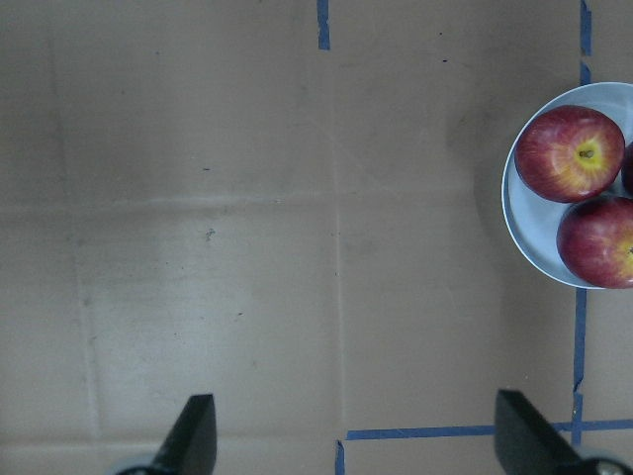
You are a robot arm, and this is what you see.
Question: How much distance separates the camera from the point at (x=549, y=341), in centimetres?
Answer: 44.5 centimetres.

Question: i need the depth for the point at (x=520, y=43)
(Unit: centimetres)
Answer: 41.2 centimetres.

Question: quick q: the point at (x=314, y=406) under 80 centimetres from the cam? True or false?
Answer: True.

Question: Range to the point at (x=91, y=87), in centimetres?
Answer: 42.1 centimetres.

